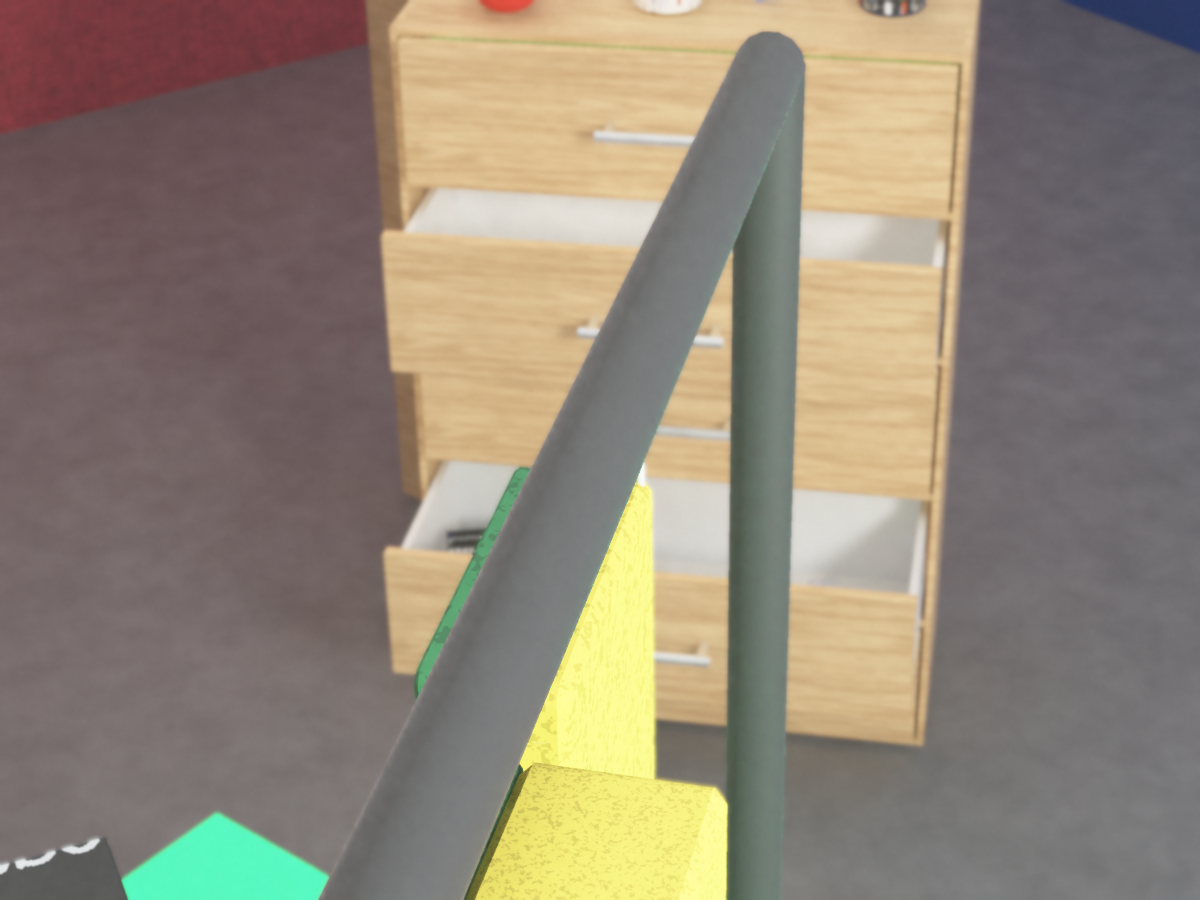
Give me the depth of the spot at pixel (878,531). Roughly is fine. Spell it out.
=> Two hundred forty-three centimetres.
Which is more close to camera, the spot at pixel (439,702) or the spot at pixel (721,102)?
=> The spot at pixel (439,702).
Is the spot at pixel (540,607) more in the foreground than the spot at pixel (471,493)? Yes or no?
=> Yes.
